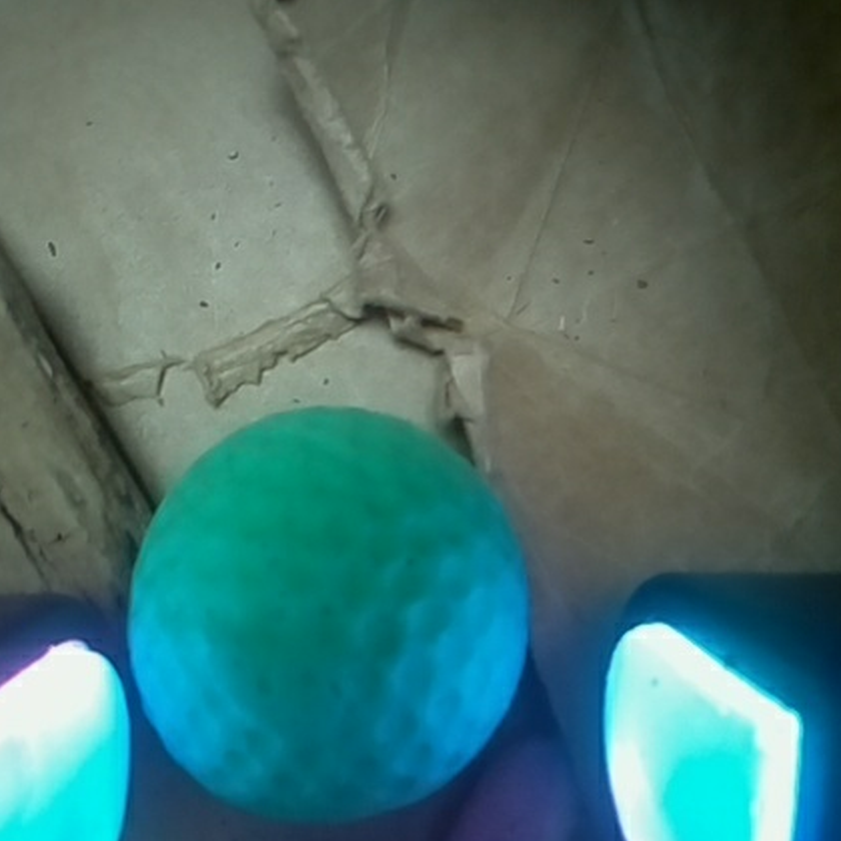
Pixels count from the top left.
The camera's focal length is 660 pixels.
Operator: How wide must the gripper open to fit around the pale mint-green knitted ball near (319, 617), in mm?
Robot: 37 mm
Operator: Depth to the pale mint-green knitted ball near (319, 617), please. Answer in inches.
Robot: 2 in
